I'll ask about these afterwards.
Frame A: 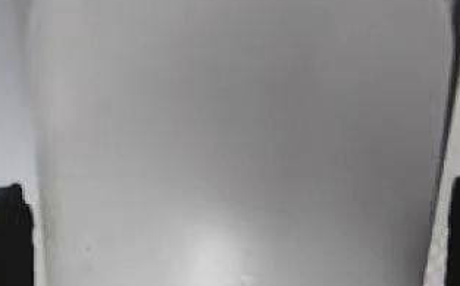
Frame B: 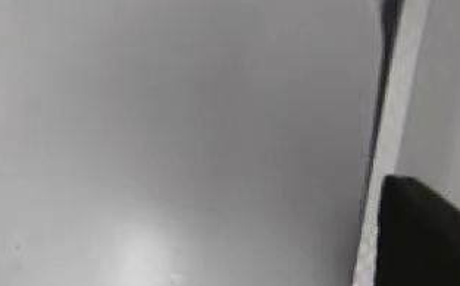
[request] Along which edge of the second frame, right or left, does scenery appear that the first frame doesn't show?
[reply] right
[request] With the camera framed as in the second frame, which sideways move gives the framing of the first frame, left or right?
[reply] left
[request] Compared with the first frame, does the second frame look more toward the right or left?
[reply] right
